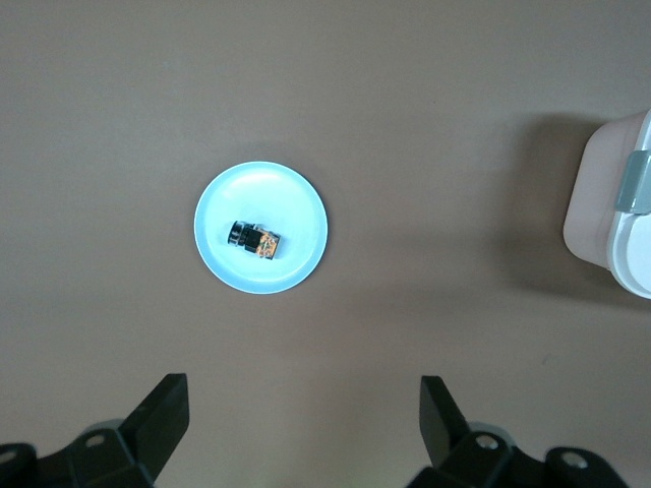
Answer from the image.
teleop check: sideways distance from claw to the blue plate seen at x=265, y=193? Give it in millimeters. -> left: 78
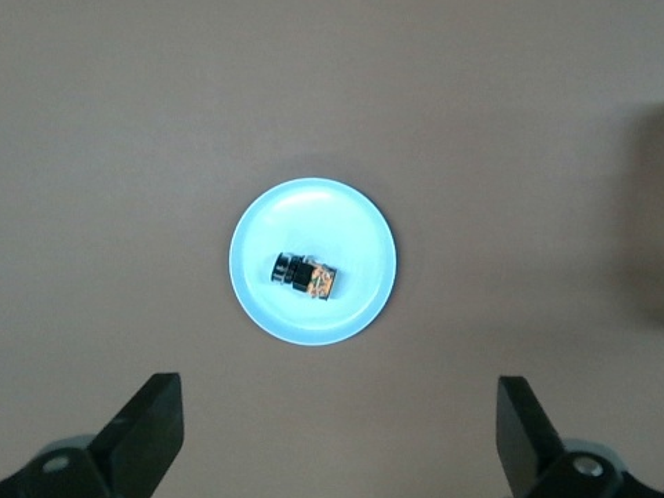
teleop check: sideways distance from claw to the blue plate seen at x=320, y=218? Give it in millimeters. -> left: 49
